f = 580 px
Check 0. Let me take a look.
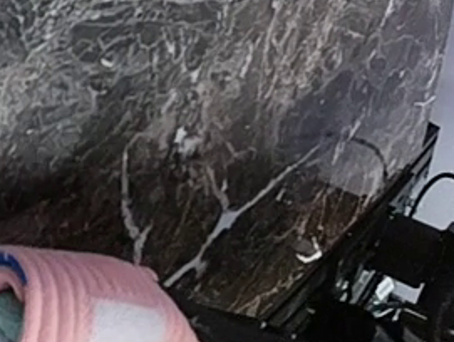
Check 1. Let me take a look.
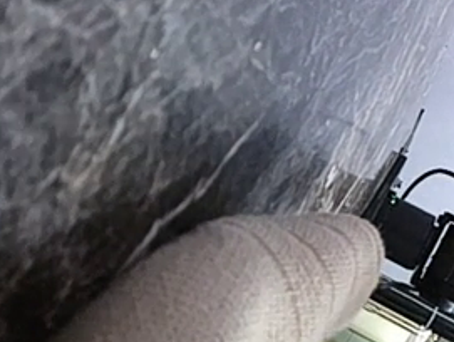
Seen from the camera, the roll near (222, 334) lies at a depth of 7.7 centimeters.
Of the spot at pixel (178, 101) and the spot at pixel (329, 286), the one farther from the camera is the spot at pixel (329, 286).
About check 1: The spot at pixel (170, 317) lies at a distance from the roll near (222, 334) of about 0.8 centimeters.
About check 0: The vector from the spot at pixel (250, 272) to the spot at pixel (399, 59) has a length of 22.2 centimeters.
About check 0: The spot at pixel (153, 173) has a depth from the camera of 22.5 centimeters.
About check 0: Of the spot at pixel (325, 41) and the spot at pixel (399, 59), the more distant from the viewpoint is the spot at pixel (399, 59).
